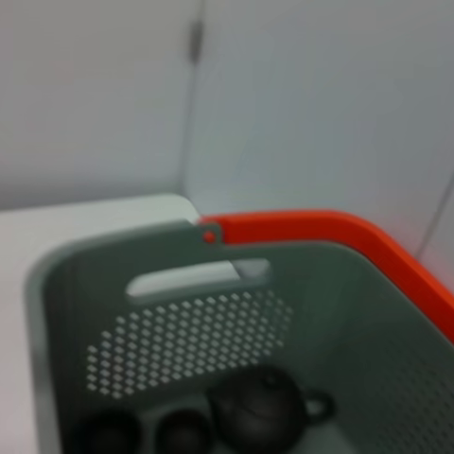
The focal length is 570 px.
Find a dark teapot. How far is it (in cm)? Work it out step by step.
Location: (260, 411)
Edge pixels: (221, 438), (297, 386)
Size in the image = sqrt((297 - 221)^2 + (438 - 386)^2) = 92 px
Actual size ≈ 7.2 cm
Distance = focal length * actual size / size in the image = 570 * 7.2 / 92 = 44.6 cm
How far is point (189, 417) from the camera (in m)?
0.460
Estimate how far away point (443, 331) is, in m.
0.379
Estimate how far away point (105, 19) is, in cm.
61.8
